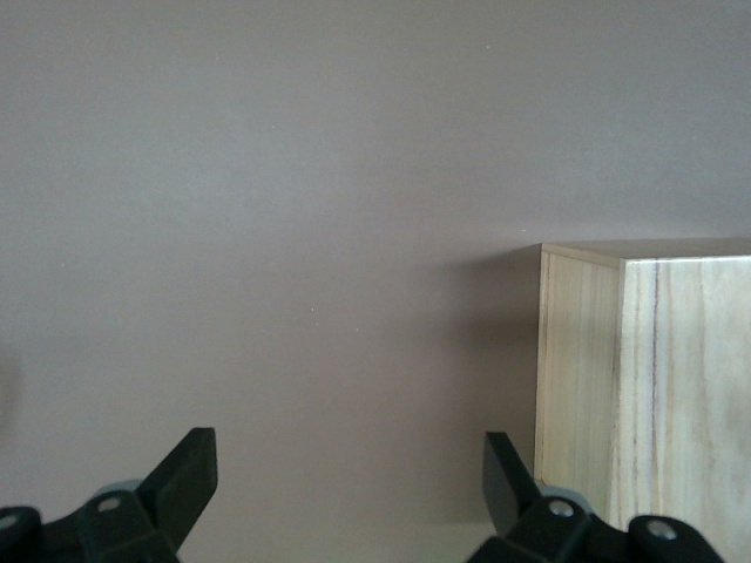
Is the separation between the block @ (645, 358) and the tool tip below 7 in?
No

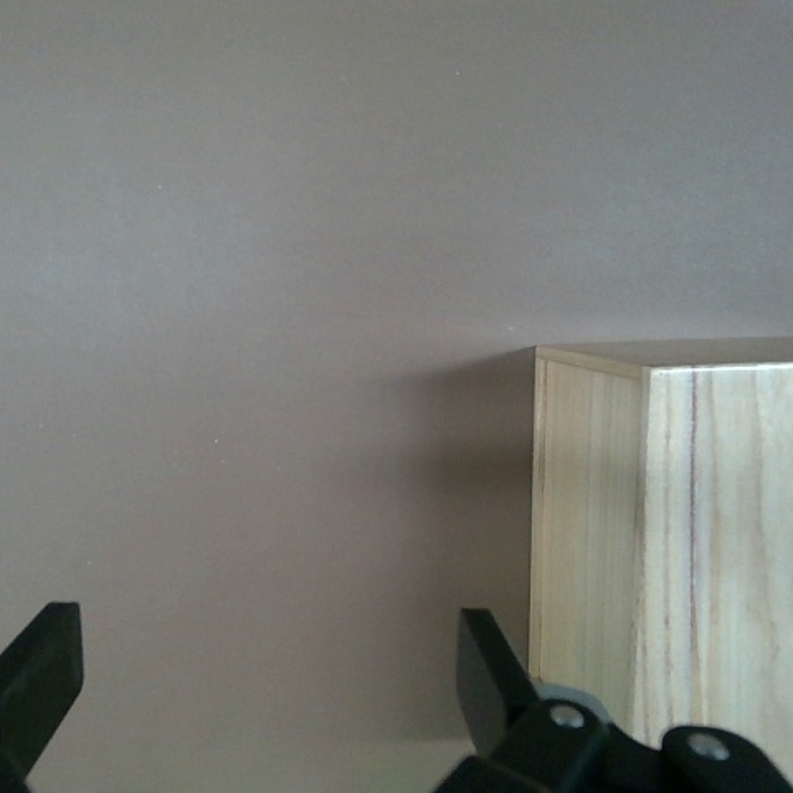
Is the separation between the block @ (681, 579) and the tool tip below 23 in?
Yes

